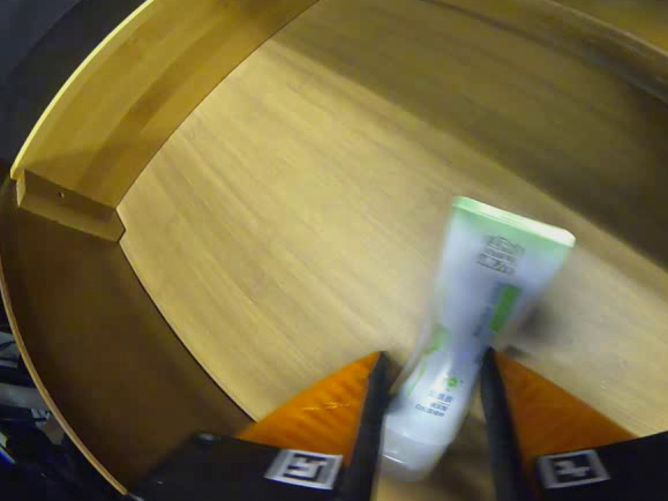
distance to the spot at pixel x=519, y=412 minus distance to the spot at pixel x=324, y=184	-11 cm
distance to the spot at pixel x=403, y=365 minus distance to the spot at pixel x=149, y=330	-4 cm
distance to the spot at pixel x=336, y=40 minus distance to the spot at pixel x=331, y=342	5 cm
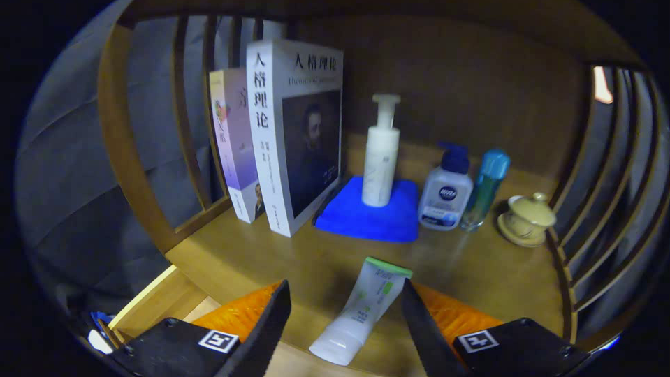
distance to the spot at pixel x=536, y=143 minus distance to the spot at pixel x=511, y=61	4 cm
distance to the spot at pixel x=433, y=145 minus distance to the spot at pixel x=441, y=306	26 cm
